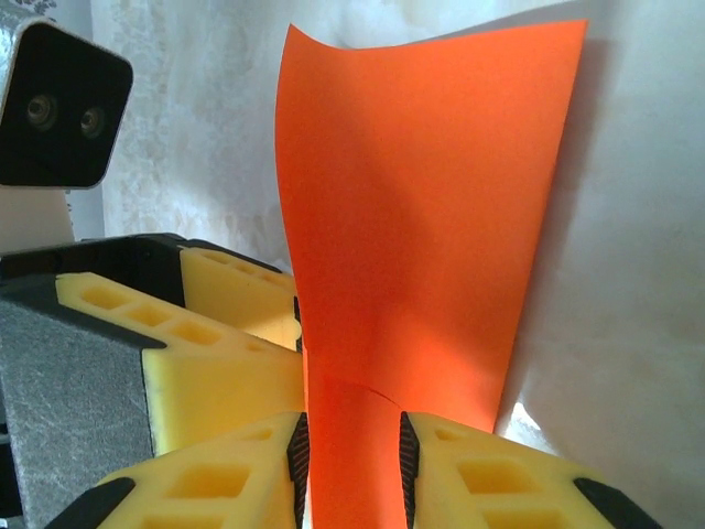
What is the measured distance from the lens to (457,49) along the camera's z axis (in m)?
0.099

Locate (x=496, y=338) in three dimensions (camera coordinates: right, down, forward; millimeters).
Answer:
(33, 16, 99)

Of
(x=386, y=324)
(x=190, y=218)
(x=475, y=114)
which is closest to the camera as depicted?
(x=475, y=114)

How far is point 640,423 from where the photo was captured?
0.077 m

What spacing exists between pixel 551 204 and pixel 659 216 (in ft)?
0.064

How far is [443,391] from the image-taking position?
0.112m

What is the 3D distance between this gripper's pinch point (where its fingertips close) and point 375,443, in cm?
4.3

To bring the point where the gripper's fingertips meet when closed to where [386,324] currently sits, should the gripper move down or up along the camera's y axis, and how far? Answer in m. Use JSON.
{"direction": "up", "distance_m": 0.020}

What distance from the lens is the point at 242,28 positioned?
194 millimetres

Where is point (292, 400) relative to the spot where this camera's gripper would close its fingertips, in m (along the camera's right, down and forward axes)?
(-0.015, -0.003, 0.013)

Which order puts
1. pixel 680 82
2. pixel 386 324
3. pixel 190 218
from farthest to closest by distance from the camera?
pixel 190 218
pixel 386 324
pixel 680 82

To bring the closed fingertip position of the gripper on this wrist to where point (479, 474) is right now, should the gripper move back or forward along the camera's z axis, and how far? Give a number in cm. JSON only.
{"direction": "back", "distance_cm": 2.2}

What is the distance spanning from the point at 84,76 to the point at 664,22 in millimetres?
138

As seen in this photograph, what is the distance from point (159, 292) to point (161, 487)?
110mm

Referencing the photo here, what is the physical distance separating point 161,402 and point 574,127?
0.321 ft

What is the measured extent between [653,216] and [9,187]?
0.499 feet

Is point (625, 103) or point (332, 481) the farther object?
point (332, 481)

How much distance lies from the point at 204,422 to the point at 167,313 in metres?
0.028

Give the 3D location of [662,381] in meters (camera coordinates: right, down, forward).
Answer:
(0.054, 0.019, 0.074)

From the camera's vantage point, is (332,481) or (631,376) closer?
(631,376)

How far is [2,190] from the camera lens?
0.385ft

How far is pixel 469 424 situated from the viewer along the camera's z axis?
0.108 metres

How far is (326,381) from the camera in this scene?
0.140 m

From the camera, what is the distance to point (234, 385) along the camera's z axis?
0.096m

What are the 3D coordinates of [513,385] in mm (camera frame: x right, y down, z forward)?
(37, 26, 98)

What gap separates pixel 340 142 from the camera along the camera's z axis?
129 millimetres

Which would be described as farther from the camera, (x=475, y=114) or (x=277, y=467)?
(x=475, y=114)
